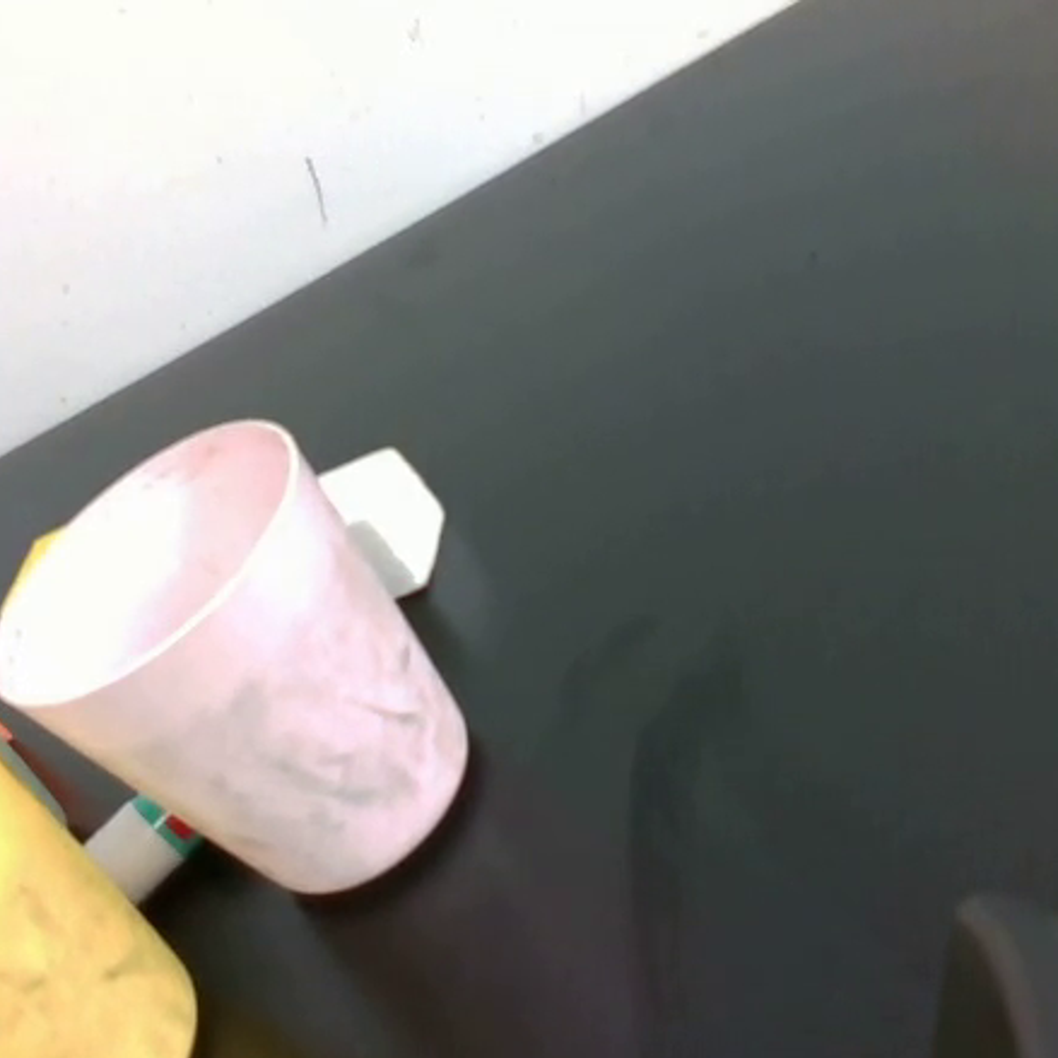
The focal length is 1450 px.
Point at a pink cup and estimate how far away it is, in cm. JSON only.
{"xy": [247, 678], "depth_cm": 23.5}
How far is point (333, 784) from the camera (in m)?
0.257
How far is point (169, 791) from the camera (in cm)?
25.0
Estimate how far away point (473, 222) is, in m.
0.451
